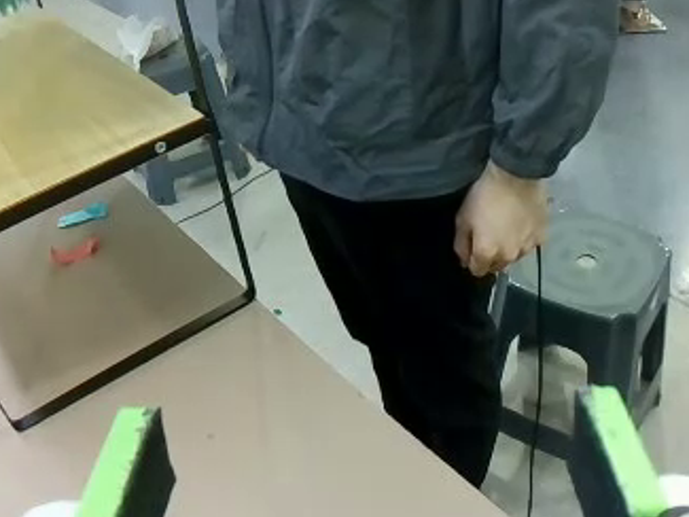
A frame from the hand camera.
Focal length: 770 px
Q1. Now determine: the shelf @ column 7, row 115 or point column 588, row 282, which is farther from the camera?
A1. point column 588, row 282

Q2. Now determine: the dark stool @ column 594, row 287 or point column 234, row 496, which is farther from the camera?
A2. dark stool @ column 594, row 287

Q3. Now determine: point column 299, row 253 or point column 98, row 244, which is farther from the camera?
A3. point column 299, row 253

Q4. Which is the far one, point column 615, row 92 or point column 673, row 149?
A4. point column 615, row 92

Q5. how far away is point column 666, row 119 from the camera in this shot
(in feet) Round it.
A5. 8

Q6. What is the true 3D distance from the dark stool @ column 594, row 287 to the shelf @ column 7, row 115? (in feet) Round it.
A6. 3

